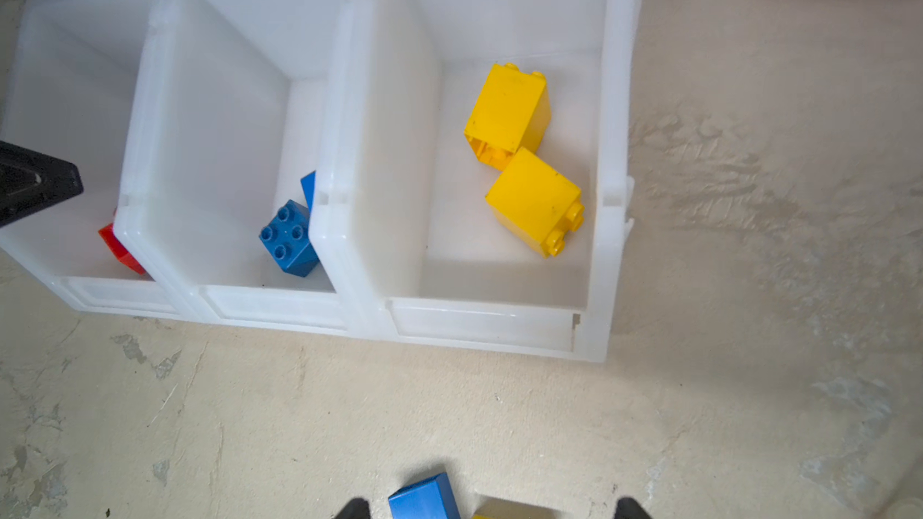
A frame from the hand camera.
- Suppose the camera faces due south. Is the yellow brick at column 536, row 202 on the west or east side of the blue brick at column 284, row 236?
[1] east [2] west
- [2] west
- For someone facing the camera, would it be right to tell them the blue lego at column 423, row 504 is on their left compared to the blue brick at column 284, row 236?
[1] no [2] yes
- [2] yes
